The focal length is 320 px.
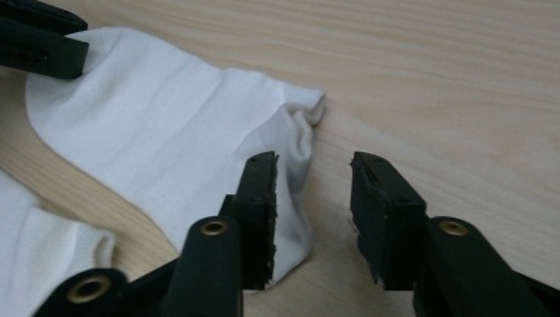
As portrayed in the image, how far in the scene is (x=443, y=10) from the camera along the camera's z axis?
16.4cm

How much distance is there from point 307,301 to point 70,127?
5.87 inches

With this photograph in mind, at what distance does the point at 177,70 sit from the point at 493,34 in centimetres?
16.2

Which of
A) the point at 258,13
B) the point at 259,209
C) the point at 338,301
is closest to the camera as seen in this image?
the point at 259,209

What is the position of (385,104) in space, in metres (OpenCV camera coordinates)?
(0.047, -0.024, 0.142)

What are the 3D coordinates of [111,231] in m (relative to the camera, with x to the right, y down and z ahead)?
(-0.070, 0.031, 0.134)

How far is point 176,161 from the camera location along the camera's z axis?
0.140 metres

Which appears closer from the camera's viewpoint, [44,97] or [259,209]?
[259,209]

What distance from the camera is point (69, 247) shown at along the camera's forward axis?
128 millimetres

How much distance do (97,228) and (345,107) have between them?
0.392 ft

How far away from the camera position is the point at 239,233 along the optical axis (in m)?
0.067

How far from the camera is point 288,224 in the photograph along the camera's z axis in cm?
10.1

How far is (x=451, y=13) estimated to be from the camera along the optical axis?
0.162m

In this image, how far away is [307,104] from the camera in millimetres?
133

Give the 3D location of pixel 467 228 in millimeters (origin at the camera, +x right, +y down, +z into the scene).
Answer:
(40, 15, 67)

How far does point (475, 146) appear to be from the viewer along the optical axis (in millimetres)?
124

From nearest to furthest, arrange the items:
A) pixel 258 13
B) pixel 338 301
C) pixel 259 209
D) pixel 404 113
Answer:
1. pixel 259 209
2. pixel 338 301
3. pixel 404 113
4. pixel 258 13

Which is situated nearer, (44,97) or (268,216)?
(268,216)

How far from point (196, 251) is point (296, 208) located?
56 millimetres

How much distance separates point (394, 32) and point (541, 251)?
11.7 centimetres

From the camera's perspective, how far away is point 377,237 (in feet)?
0.246

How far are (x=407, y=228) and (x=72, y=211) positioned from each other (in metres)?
0.143

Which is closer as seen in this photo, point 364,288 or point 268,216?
point 268,216
